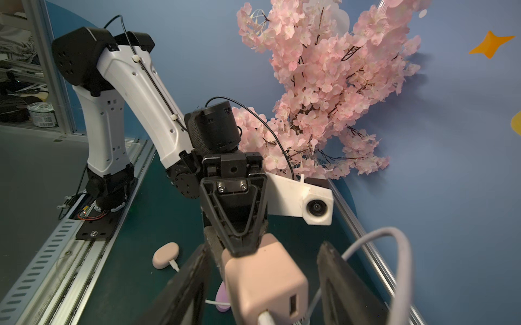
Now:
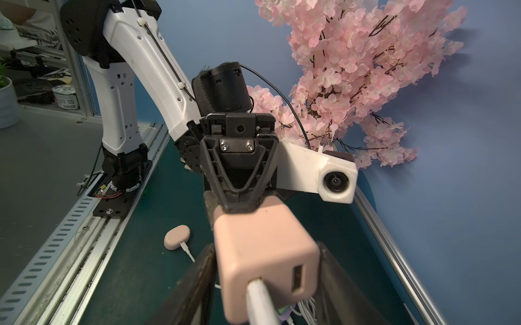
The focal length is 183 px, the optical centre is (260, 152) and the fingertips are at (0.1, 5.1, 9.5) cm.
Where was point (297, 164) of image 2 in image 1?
[283, 193]
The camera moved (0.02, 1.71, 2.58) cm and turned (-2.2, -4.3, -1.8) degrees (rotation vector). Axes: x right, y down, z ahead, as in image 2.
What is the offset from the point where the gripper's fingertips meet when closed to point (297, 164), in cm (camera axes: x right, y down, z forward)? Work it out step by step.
In image 1: (283, 193)
Lens distortion: small, but non-square pixels can throw off triangulation
Depth by eye ≈ 18.5 cm
Right of the camera = (x - centre x) · depth / focal length = (297 - 260) · 18.5 / 183 = 3.7 cm
Down from the camera = (y - centre y) · depth / focal length = (164 - 152) · 18.5 / 183 = 1.2 cm
Offset = (right, down, depth) - fingertips = (3.7, 1.2, 18.5) - (0.1, 5.1, 9.5) = (3.6, -3.9, 9.0) cm
Between the fingers? no
